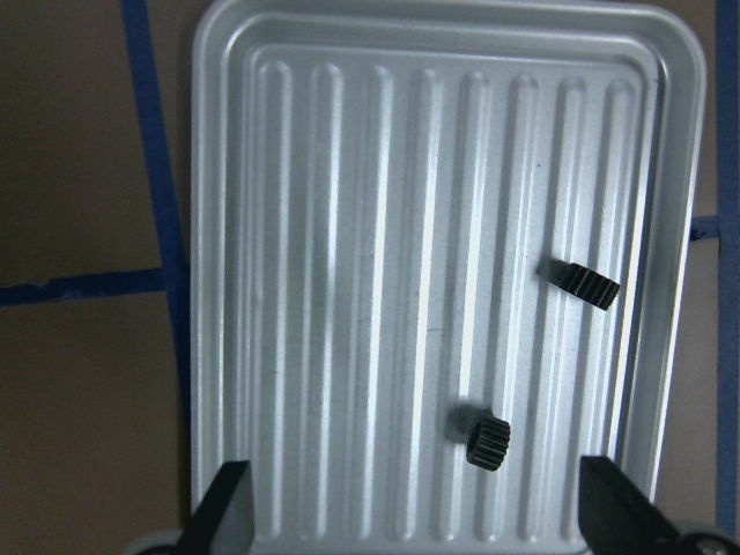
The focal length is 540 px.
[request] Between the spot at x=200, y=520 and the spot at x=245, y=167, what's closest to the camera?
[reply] the spot at x=200, y=520
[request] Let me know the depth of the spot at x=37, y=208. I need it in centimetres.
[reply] 21.9 cm
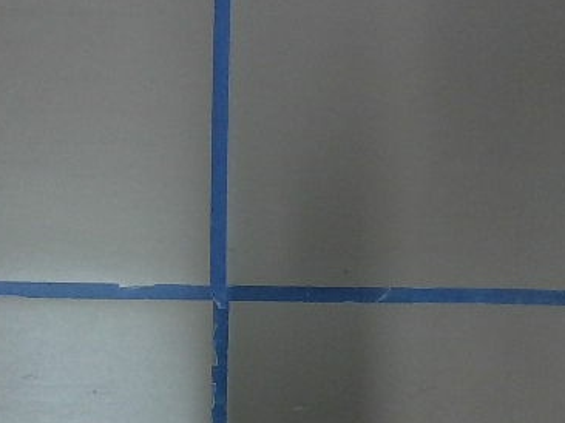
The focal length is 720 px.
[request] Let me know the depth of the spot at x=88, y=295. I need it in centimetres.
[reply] 43.7 cm
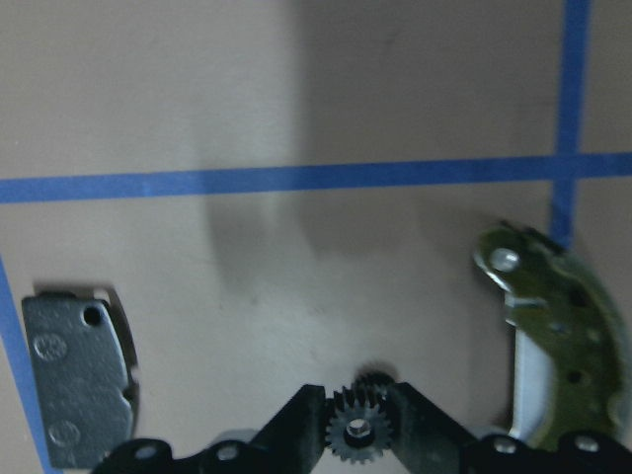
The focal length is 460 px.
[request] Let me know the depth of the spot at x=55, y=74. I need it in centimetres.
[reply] 17.0 cm
